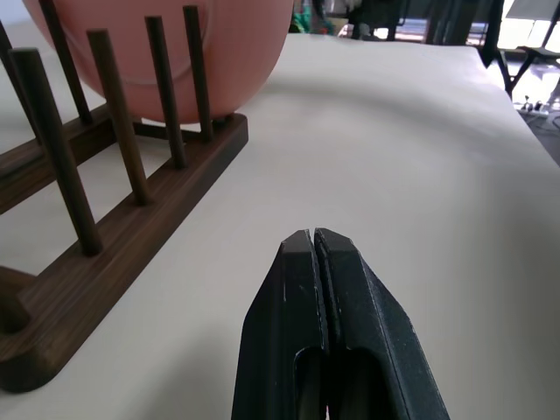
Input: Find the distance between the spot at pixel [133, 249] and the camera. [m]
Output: 0.158 m.
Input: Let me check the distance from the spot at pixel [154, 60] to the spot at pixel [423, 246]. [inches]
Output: 6.6 in.
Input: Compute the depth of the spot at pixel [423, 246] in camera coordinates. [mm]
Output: 183 mm.
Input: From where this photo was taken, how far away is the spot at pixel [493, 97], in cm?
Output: 39.1 cm.
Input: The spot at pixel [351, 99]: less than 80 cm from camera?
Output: Yes.
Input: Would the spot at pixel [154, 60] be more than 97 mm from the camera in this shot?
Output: Yes.
